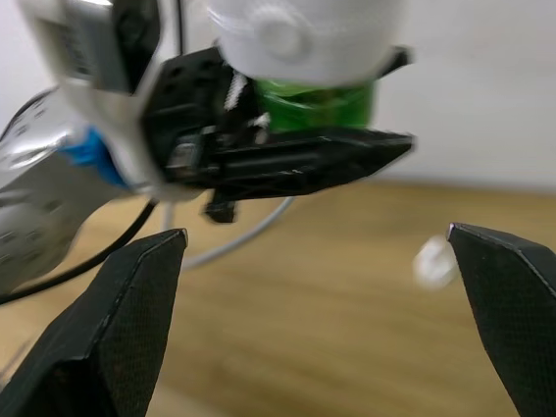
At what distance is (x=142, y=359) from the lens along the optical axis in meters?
0.073

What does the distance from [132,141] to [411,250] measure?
0.779 ft

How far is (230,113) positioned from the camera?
0.536 feet

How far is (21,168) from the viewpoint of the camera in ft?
0.577

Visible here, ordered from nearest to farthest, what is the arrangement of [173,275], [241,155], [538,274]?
1. [538,274]
2. [173,275]
3. [241,155]

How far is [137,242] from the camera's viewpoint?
0.283 feet

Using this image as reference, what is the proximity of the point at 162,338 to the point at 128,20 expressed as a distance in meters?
0.096

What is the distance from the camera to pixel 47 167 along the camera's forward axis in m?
0.178

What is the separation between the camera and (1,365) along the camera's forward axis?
0.417m

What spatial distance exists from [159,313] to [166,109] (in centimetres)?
9.7

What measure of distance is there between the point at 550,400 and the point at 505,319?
0.64 inches

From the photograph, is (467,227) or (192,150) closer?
(467,227)

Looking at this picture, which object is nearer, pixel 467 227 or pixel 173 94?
pixel 467 227

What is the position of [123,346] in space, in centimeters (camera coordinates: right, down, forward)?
(-2.6, 2.4, 6.6)

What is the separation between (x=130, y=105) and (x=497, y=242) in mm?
133

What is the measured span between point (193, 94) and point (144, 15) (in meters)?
0.036

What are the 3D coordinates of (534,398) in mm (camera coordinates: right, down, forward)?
(47, 35, 70)

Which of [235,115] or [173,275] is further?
[235,115]

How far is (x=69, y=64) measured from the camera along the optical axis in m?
0.124

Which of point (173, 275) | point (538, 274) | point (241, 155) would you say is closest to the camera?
point (538, 274)

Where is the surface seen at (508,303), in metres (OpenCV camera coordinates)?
(0.047, 0.019, 0.077)

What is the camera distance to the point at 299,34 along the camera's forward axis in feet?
0.327

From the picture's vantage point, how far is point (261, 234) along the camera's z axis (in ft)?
1.240
